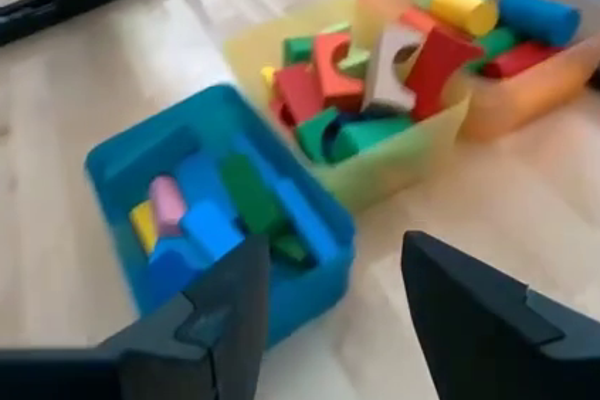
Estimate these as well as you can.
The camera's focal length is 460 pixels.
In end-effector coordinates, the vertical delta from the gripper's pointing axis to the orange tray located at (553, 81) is 0.7 cm up.
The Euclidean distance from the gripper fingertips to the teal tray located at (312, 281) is 15.1 cm.
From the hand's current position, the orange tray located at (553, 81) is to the right.
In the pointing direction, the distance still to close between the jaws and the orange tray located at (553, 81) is 24.9 cm.
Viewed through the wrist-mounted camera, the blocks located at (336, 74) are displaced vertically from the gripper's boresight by 0.6 cm up.
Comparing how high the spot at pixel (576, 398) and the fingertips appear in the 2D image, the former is lower.
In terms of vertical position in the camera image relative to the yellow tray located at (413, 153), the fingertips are further down.
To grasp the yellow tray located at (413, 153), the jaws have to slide right.
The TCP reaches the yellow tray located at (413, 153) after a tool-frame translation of 7.3 cm right, 3.6 cm down and 20.8 cm forward.
